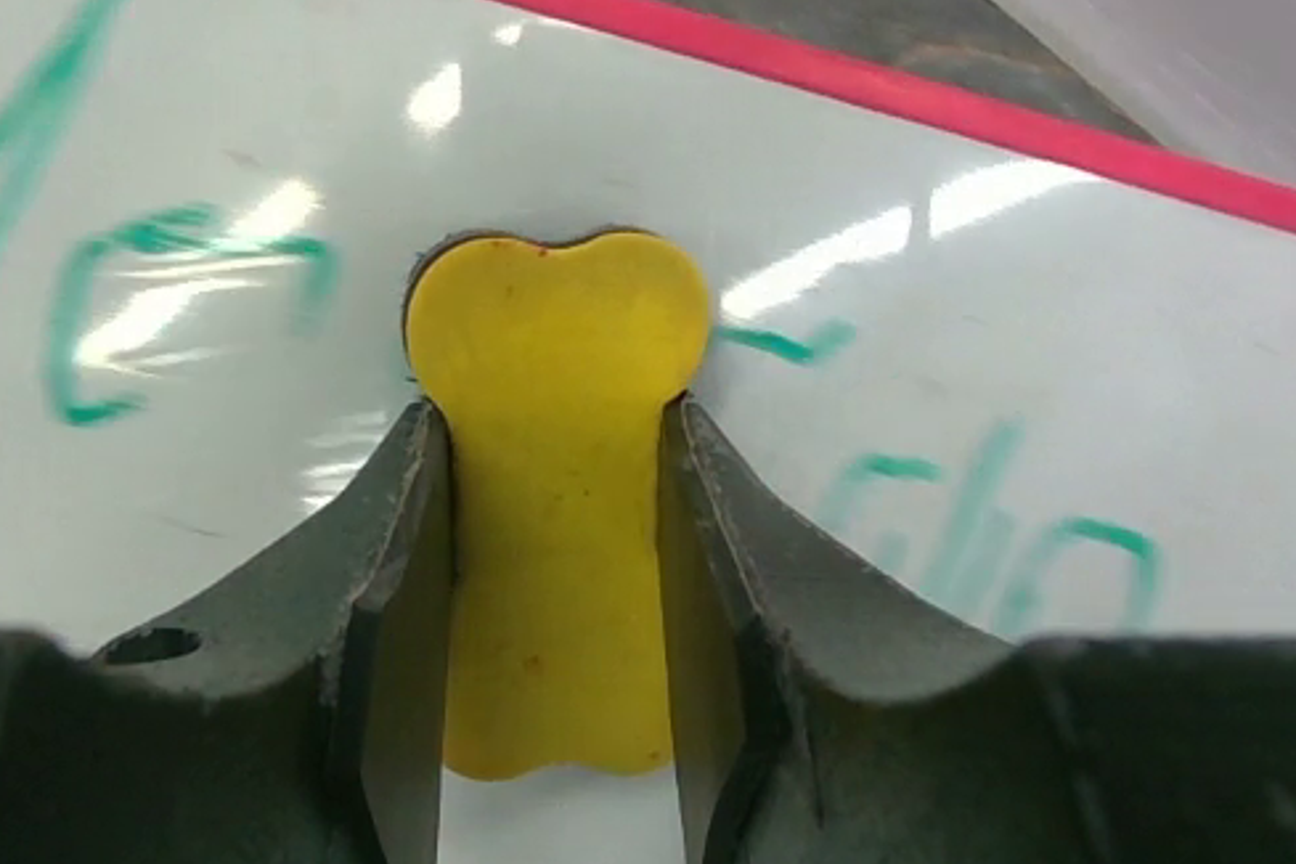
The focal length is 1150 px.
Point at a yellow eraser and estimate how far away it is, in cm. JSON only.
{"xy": [552, 332], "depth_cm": 13.7}
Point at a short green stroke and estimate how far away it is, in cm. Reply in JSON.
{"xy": [14, 147], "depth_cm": 14.8}
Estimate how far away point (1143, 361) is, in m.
0.155
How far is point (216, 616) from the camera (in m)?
0.080
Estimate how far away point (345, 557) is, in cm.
9.3
